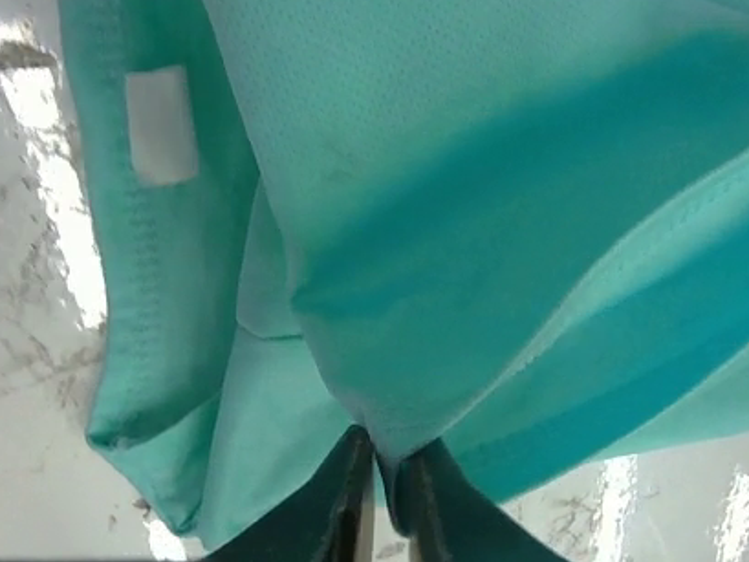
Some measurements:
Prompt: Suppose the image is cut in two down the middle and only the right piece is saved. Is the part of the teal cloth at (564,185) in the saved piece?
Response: yes

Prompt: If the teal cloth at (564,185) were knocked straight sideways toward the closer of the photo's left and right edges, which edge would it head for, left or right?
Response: right

